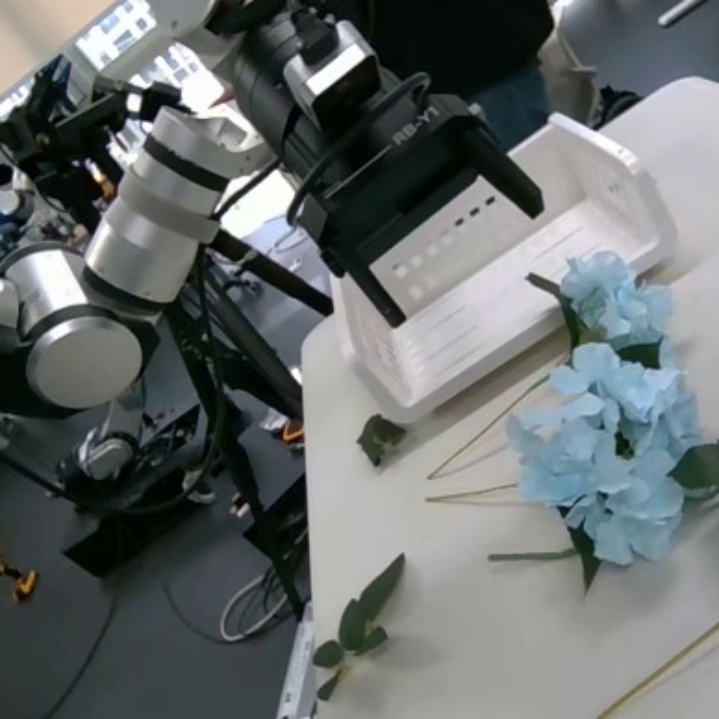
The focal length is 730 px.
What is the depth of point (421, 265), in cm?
98.2
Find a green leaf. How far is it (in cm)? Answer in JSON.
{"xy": [371, 603], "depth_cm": 67.0}
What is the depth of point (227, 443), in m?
1.503
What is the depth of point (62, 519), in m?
3.308
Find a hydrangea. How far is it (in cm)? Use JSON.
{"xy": [603, 293], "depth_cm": 66.3}
